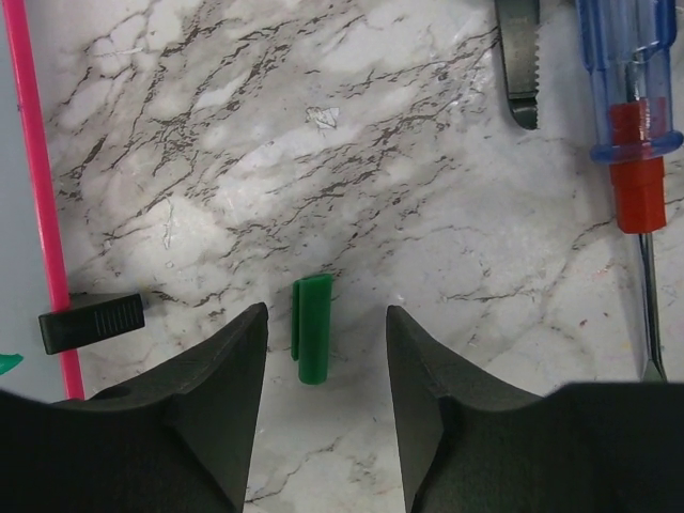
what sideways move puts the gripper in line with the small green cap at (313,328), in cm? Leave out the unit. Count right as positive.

-0.5

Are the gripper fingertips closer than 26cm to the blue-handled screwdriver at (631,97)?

Yep.

